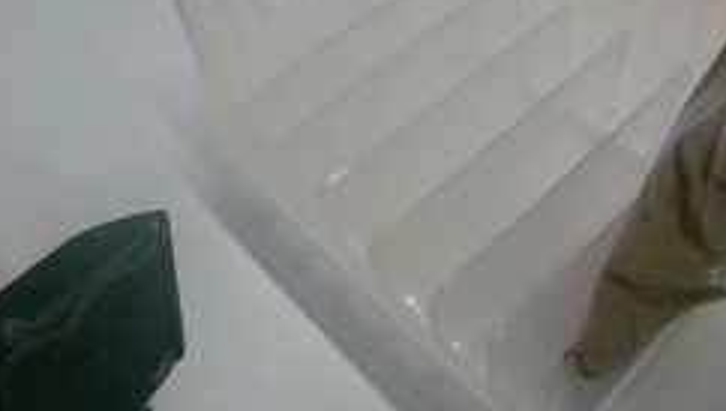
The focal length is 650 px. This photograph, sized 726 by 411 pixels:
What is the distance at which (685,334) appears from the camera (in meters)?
0.225

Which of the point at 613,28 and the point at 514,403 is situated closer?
the point at 514,403

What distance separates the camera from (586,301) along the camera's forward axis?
20.2 cm

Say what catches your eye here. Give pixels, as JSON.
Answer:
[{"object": "clear ribbed plastic tray", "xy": [397, 31]}]

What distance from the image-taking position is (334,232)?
0.218 meters

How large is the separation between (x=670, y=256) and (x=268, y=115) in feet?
0.505

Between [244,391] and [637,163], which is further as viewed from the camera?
[244,391]

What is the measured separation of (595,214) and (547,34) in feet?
0.266

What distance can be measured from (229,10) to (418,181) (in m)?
0.099

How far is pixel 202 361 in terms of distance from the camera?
25.3 cm

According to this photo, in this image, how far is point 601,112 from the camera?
257 mm

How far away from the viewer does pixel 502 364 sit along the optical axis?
0.195 metres

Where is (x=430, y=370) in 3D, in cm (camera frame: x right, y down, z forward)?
(2.5, 6.0, 23.6)

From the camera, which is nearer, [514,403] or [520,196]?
[514,403]

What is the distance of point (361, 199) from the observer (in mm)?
221

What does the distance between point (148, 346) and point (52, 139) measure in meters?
0.280

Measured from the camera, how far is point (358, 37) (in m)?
0.260

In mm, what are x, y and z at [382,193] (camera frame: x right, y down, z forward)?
(7, -4, 226)
